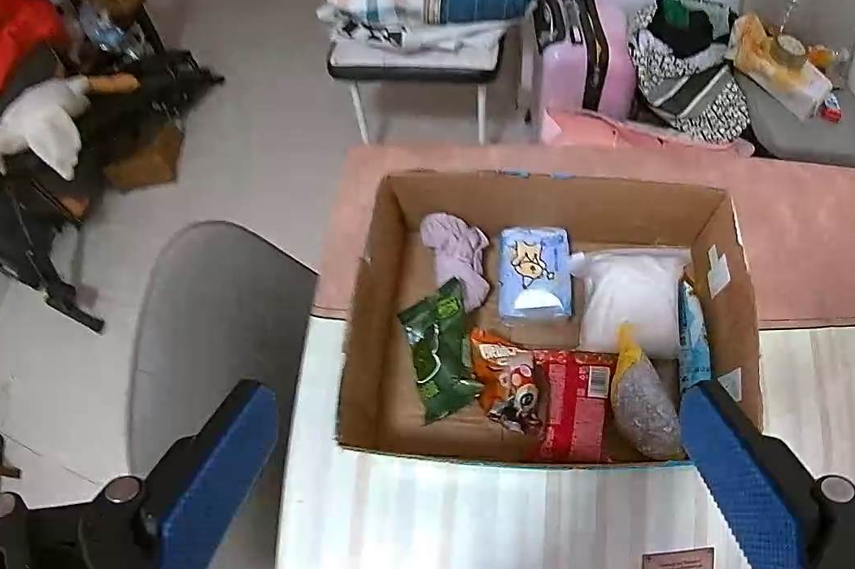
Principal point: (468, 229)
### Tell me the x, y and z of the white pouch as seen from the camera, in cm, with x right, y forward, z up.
13.8, 44.2, -5.4

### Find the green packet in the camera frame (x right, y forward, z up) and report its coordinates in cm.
-3.3, 41.5, -10.9

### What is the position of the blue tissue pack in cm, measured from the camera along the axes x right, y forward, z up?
5.8, 49.1, -3.8

